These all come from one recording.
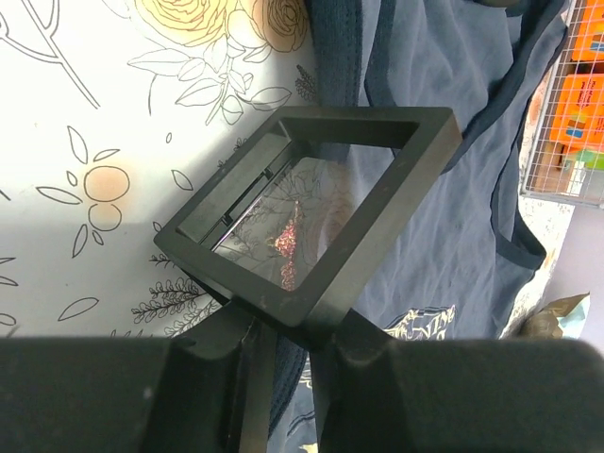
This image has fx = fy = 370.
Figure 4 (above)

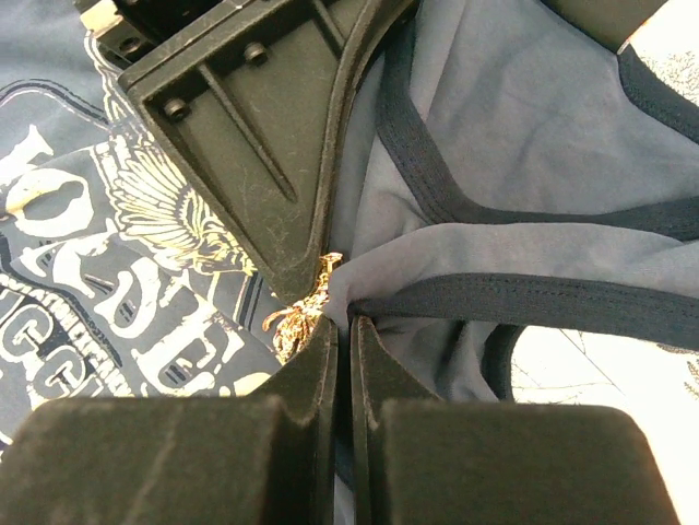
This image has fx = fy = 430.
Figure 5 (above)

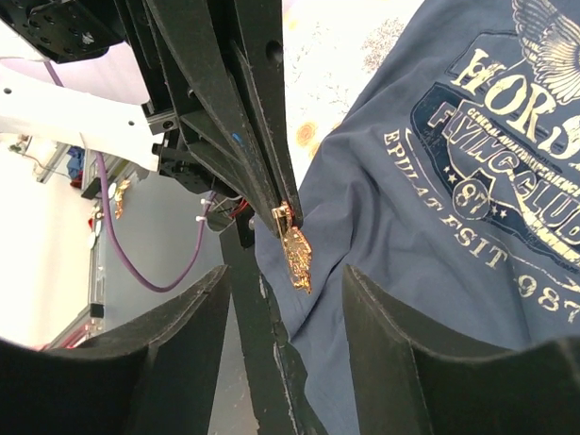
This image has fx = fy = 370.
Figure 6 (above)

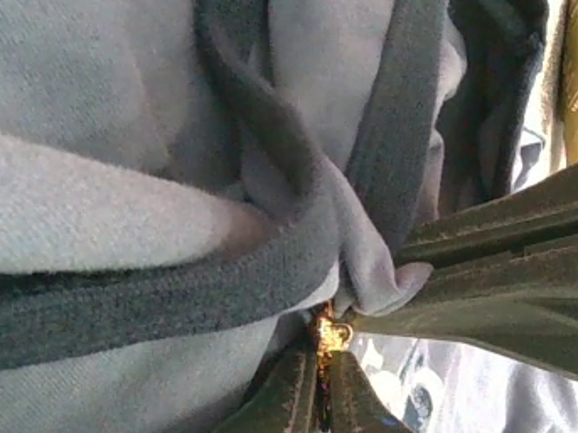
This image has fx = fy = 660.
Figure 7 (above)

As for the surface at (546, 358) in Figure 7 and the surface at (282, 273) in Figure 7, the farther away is the surface at (546, 358) in Figure 7.
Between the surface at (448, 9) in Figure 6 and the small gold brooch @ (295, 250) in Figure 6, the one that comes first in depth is the small gold brooch @ (295, 250) in Figure 6.
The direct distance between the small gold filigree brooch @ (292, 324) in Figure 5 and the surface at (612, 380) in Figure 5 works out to 12 cm.
